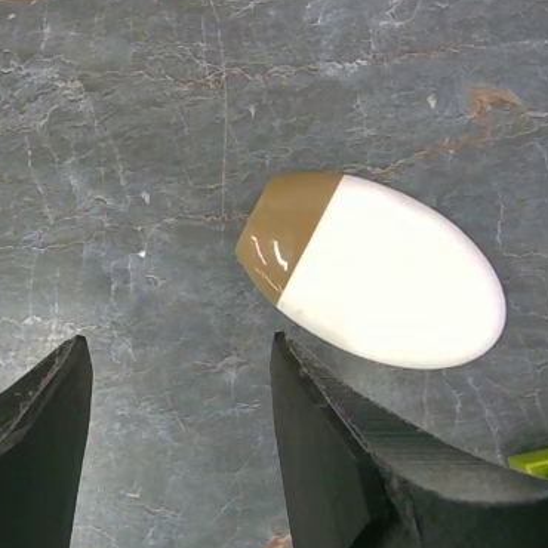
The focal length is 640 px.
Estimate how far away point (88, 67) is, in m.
0.28
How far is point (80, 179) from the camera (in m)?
0.28
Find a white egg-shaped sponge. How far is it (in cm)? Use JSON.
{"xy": [382, 271], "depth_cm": 23.0}
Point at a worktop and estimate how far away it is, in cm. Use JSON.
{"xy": [154, 71], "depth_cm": 27.8}
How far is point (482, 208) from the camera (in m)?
0.25
